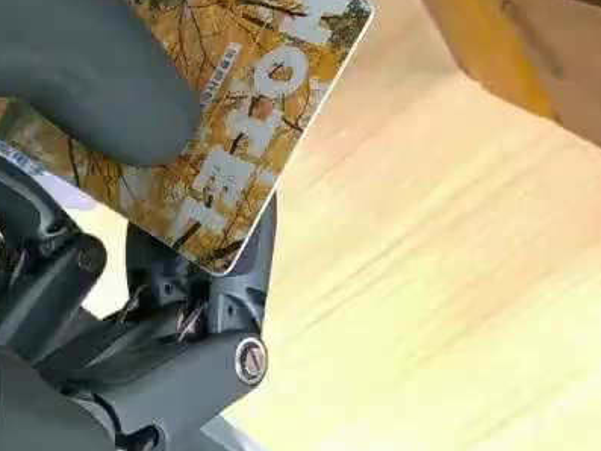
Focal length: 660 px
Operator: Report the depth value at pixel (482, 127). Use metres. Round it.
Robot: 0.29 metres
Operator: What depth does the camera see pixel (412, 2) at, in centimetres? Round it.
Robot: 25 centimetres
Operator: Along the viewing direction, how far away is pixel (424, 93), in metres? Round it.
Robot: 0.27 metres
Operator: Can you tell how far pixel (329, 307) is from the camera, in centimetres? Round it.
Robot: 31 centimetres
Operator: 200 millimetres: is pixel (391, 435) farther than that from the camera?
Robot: Yes
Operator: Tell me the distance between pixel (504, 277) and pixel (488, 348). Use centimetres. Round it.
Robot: 4 centimetres
